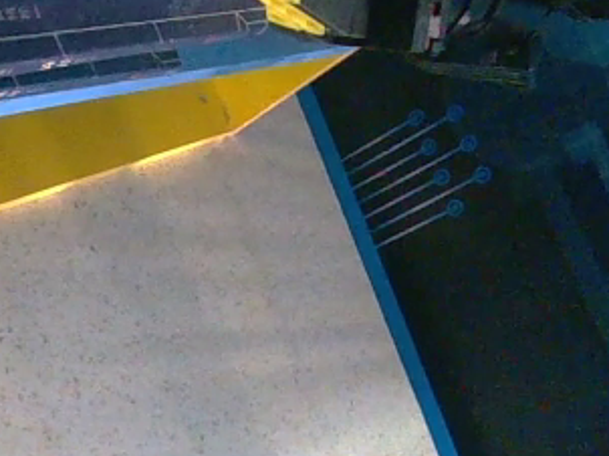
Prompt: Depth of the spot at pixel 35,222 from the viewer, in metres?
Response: 0.470 metres

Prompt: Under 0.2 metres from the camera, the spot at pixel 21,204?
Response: No

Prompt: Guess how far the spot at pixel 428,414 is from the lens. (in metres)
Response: 0.825 metres

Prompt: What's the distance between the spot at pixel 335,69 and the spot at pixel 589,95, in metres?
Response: 0.280 metres

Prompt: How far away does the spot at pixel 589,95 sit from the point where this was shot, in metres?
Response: 0.809 metres

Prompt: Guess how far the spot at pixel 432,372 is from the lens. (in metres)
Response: 0.860 metres

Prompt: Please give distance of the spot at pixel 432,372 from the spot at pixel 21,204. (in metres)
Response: 0.528 metres

